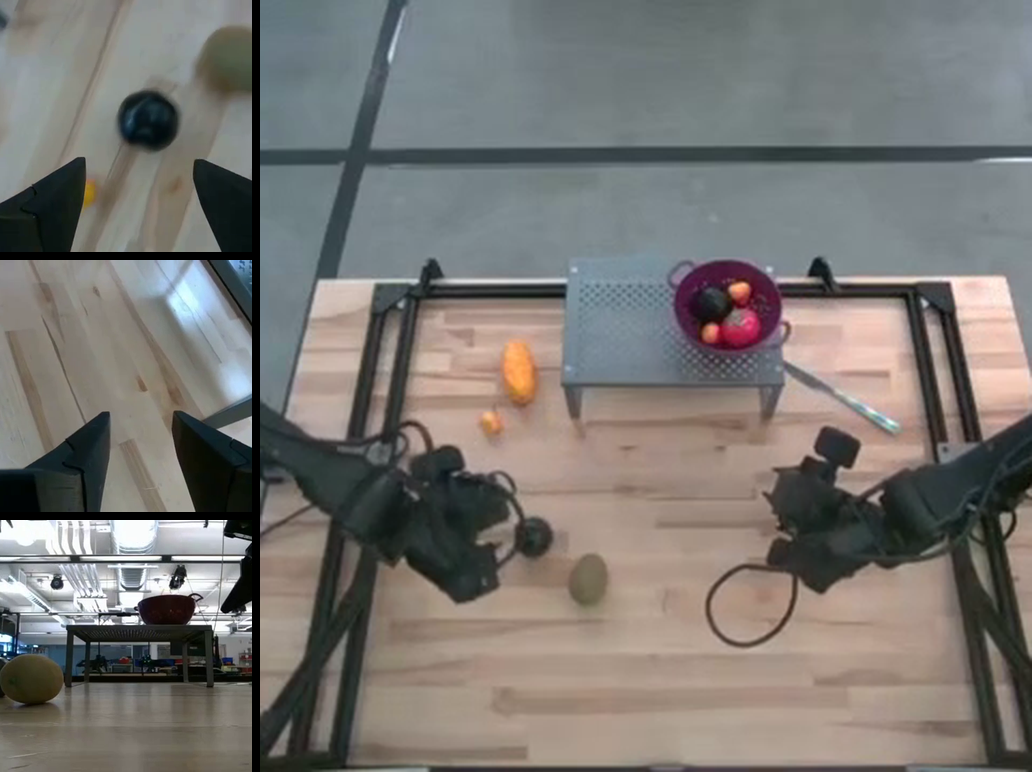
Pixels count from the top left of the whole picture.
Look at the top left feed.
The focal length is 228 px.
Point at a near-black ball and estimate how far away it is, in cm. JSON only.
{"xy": [149, 119], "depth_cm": 19.2}
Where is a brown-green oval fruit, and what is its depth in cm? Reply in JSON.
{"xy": [243, 58], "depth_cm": 18.6}
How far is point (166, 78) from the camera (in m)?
0.238
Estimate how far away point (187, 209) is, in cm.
22.7
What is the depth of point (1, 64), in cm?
26.0
